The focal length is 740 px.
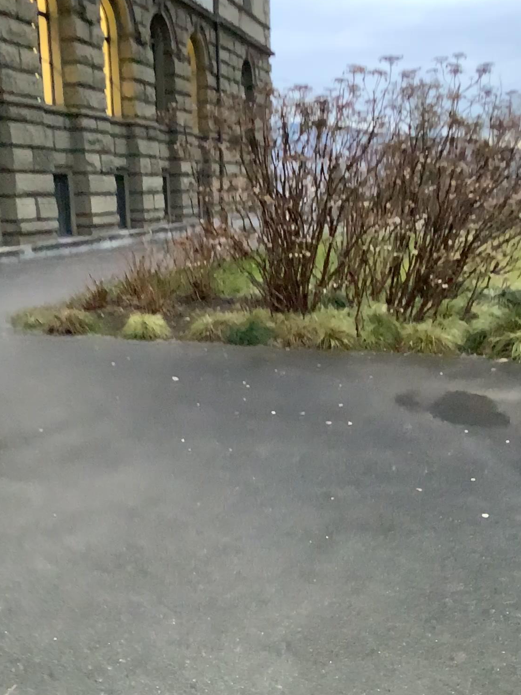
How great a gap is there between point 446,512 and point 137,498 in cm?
152

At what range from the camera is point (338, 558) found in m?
3.14

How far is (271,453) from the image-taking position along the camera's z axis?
4.36m

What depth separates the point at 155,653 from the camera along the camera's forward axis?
2459 millimetres

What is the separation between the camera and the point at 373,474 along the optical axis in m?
4.08

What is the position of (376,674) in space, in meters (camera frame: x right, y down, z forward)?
(0.38, 1.06, 2.37)

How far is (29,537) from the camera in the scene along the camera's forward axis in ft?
10.6

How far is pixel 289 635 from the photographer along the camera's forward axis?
2576 mm

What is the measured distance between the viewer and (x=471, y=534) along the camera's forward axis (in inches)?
133

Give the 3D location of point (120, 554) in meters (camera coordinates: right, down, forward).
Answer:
(-0.59, 0.88, 3.11)

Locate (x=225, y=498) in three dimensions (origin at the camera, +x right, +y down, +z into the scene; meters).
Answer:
(-0.17, 0.77, 3.74)

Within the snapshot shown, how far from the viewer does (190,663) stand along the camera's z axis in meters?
2.41

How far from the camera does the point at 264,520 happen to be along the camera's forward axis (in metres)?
3.51
